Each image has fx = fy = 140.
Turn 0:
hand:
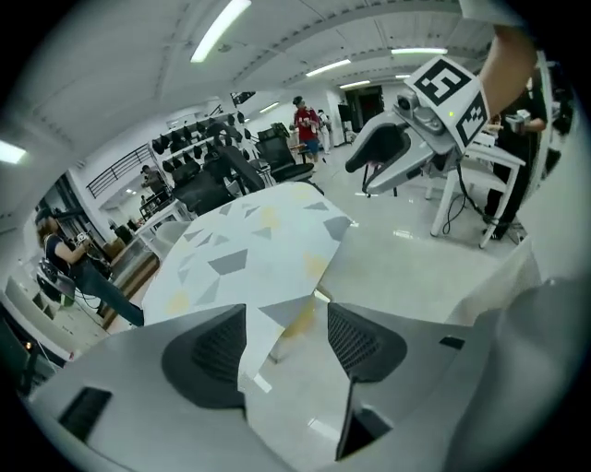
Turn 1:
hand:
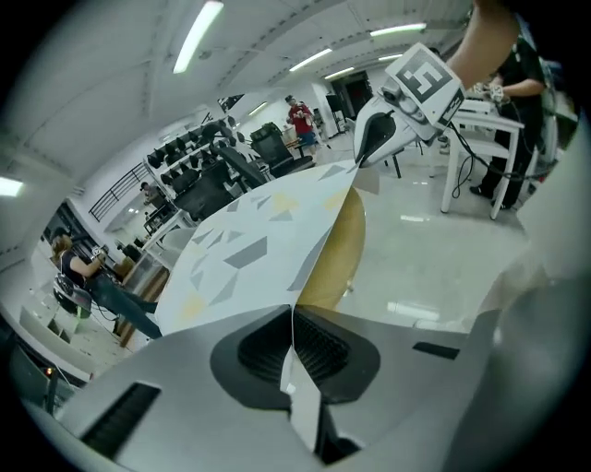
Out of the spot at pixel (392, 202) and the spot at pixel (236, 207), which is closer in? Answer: The spot at pixel (236, 207)
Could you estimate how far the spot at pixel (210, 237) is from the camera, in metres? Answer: 0.386 metres
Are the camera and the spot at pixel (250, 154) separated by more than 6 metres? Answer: No
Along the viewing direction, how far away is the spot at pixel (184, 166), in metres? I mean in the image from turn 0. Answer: 1.164 metres
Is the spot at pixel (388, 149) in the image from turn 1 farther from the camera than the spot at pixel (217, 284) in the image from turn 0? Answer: No
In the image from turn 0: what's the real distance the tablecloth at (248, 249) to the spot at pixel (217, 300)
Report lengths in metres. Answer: 0.126 metres
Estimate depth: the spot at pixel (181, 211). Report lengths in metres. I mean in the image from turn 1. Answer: 1.250 metres
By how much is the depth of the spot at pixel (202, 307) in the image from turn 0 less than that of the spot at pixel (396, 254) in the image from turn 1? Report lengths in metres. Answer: 0.597 metres
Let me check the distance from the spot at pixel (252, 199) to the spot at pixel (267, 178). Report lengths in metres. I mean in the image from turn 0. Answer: 2.740 metres
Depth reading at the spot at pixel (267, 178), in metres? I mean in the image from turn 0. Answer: 2.970 metres
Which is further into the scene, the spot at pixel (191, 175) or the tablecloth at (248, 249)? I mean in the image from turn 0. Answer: The spot at pixel (191, 175)
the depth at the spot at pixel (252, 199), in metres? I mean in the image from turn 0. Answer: 0.528 metres
